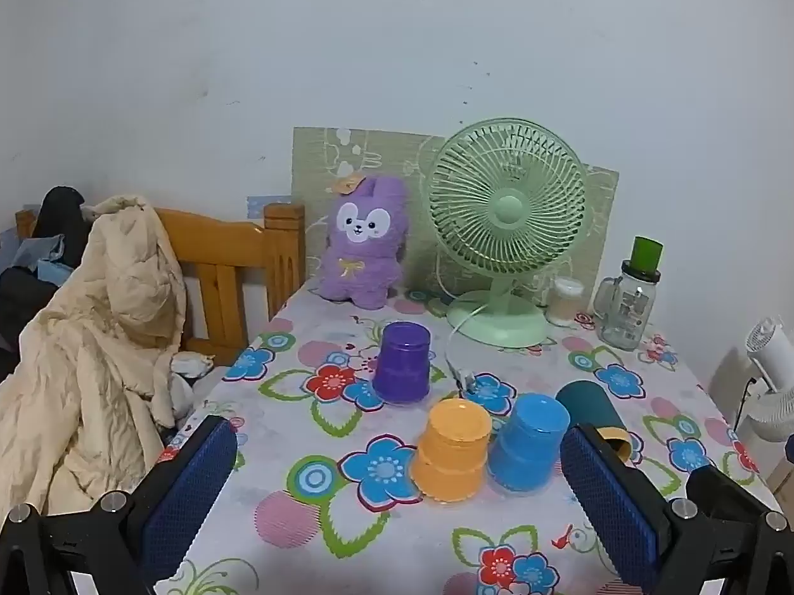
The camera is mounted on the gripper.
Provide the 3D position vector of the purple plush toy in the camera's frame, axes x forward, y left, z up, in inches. (24.7, 2.3, 2.4)
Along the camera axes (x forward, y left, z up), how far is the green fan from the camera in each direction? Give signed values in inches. (17.7, -5.2, 5.9)
